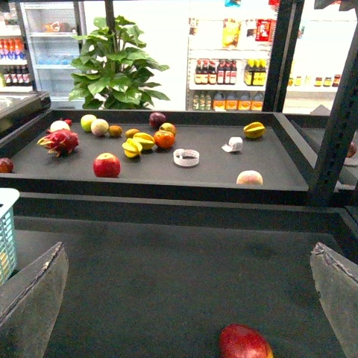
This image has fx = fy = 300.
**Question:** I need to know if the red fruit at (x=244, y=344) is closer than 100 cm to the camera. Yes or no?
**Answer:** yes

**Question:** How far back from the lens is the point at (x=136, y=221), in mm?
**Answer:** ~809 mm

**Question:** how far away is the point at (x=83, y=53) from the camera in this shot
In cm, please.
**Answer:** ~226 cm

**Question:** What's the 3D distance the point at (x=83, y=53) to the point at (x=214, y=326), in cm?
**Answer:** ~226 cm

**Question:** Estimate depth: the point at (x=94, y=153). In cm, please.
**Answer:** ~118 cm

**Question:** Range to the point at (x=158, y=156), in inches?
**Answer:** ~46 in

